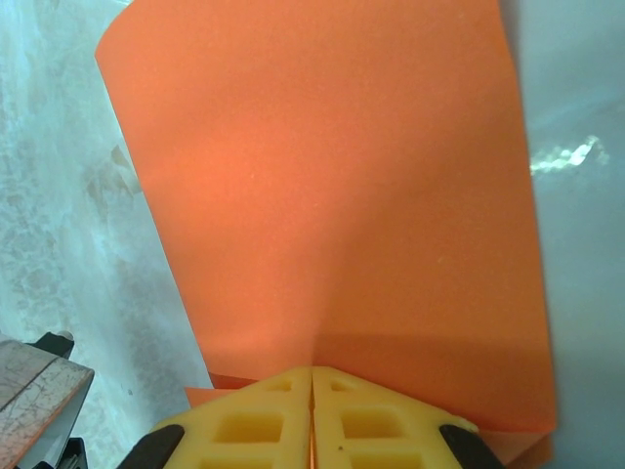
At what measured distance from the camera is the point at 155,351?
15.7 cm

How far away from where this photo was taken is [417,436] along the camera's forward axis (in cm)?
6.0

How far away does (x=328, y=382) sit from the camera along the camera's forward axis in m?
0.080

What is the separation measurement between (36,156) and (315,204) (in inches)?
8.19

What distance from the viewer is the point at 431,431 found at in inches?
2.41

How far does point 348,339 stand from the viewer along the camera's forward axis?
8.3cm

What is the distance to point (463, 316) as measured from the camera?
0.213 feet

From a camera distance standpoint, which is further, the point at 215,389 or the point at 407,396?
the point at 215,389

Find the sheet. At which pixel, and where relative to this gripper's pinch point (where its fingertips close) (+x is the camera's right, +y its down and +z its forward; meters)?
(332,195), offset (0.003, -0.044, -0.016)

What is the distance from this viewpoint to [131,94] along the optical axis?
0.389 ft

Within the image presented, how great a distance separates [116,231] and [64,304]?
120 millimetres

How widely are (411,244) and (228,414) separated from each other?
0.146ft

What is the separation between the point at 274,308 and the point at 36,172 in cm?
20.2

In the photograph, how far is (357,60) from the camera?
0.067m

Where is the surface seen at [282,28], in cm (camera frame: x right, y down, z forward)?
(-0.6, -4.1, 7.5)

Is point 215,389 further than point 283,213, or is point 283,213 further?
point 215,389

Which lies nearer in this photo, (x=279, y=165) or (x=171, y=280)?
(x=279, y=165)

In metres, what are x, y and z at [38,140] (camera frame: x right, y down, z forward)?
(-0.148, -0.053, 0.205)
